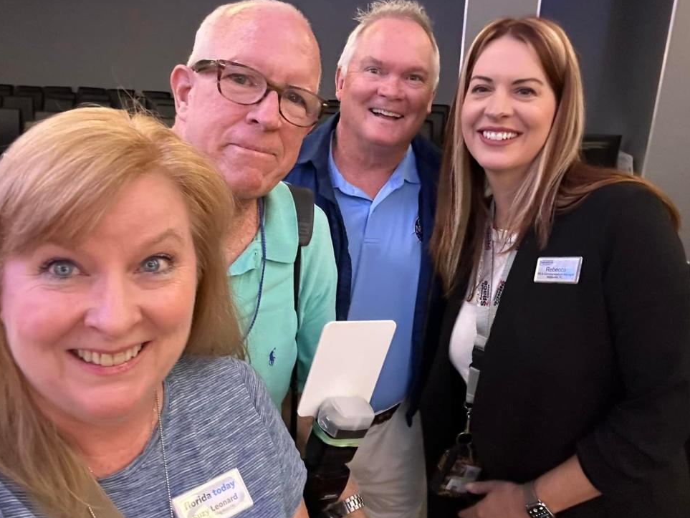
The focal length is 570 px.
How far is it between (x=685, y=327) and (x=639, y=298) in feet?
0.38

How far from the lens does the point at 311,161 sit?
66.1 inches

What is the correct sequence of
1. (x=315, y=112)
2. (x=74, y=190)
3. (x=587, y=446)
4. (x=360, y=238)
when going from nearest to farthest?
1. (x=74, y=190)
2. (x=315, y=112)
3. (x=587, y=446)
4. (x=360, y=238)

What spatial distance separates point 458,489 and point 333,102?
468 centimetres

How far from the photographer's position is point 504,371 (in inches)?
52.6

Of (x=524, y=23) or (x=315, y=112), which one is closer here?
(x=315, y=112)

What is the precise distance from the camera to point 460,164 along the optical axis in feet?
5.09

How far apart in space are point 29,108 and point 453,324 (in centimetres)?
610

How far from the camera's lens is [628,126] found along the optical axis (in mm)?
5336

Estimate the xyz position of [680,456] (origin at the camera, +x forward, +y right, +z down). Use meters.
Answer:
(1.37, 0.79, 0.47)

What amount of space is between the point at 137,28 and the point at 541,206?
8077mm

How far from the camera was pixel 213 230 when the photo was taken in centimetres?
83

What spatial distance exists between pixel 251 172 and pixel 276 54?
0.22 meters

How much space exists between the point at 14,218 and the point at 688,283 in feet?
4.08

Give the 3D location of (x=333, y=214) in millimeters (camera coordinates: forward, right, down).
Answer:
(1581, -32, -124)

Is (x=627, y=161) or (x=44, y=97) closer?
(x=627, y=161)

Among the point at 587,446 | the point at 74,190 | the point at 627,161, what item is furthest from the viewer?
the point at 627,161

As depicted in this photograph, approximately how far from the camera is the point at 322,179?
163 cm

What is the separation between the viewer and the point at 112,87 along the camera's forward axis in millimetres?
8076

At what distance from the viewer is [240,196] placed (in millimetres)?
1098

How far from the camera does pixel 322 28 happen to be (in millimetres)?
7475

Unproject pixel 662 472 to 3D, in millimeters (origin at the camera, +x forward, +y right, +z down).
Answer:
(1340, 731, 492)

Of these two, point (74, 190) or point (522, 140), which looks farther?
point (522, 140)
